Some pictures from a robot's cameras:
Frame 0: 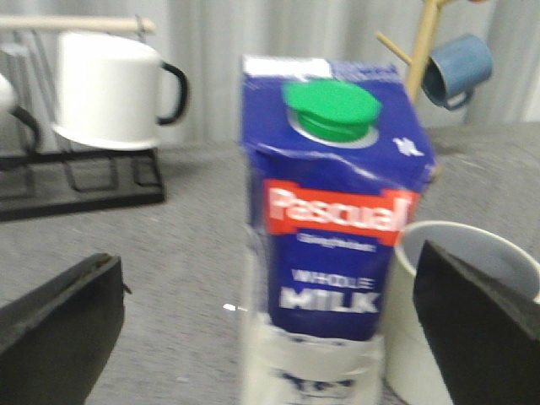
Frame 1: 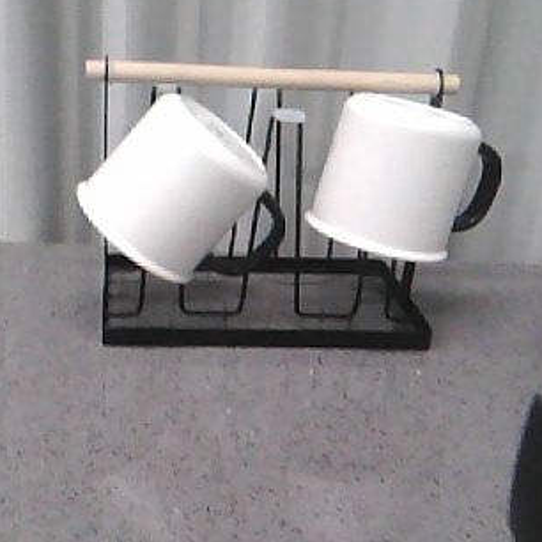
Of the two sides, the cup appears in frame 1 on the right.
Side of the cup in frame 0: left.
